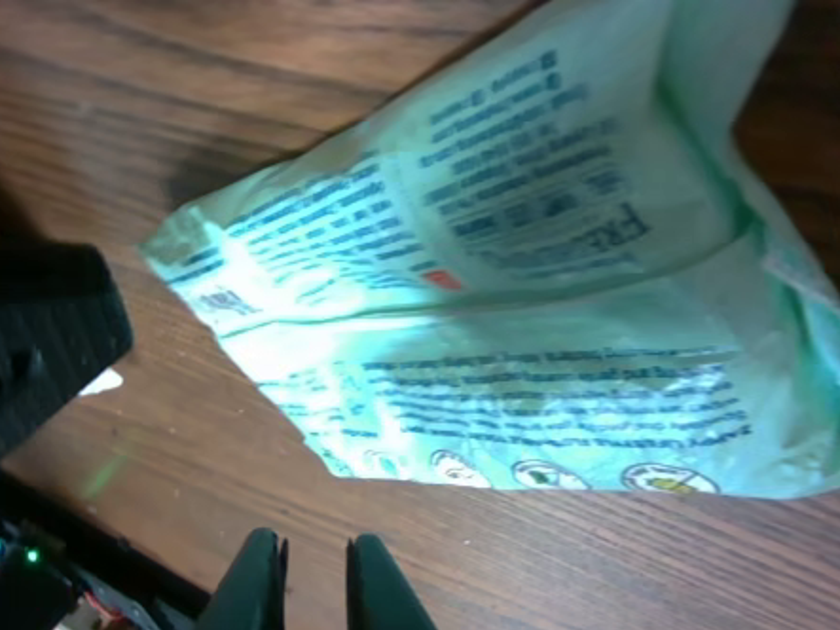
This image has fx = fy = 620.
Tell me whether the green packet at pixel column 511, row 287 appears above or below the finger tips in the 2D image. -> above
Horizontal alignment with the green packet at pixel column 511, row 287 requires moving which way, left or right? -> right
